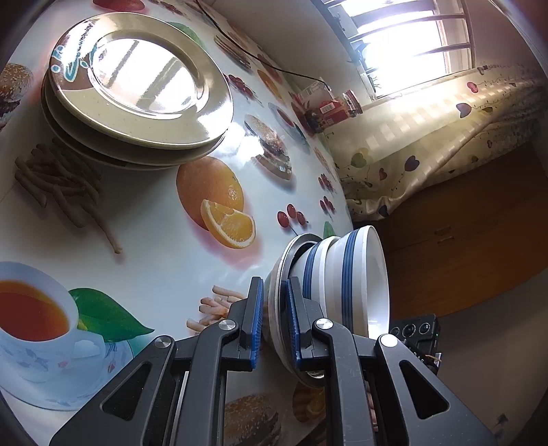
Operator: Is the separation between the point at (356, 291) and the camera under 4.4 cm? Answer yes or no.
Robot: no
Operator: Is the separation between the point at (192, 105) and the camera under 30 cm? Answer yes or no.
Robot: yes
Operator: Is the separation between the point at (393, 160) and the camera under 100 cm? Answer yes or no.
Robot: yes
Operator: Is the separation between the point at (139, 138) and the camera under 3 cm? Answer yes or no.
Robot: no
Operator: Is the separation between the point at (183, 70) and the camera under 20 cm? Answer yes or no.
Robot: yes
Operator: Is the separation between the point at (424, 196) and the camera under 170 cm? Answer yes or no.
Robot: yes
